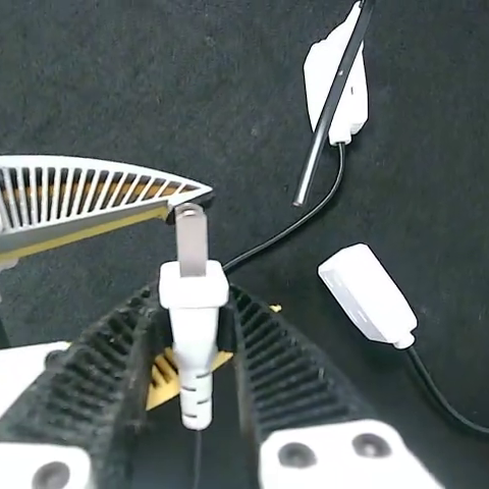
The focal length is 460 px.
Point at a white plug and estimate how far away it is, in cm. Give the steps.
Pixel: (363, 287)
Edge pixels: (338, 253), (405, 347)
Apparent size = √((405 − 338)² + (347 − 253)²) = 115 px
Physical size ≈ 5.5 cm
Depth = focal length × physical size ÷ apparent size = 460 × 5.5 ÷ 115 = 22.0 cm
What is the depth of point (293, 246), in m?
0.254
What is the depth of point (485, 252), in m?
0.254
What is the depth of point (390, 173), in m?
0.262
